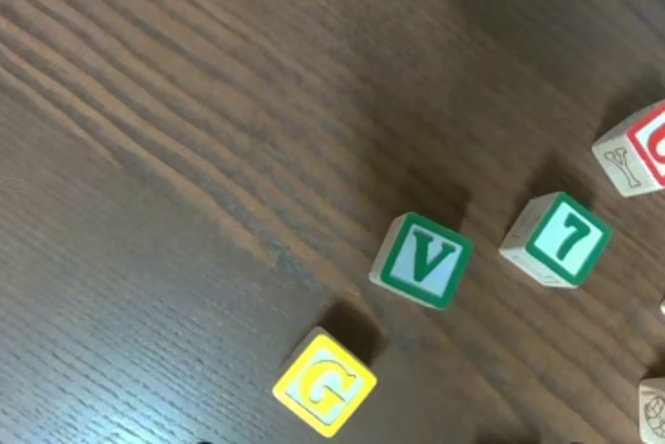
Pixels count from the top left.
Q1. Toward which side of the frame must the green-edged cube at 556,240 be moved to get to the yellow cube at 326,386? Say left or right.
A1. left

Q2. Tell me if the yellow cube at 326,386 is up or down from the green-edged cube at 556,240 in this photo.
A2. down

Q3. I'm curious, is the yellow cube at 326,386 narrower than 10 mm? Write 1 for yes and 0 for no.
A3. 0

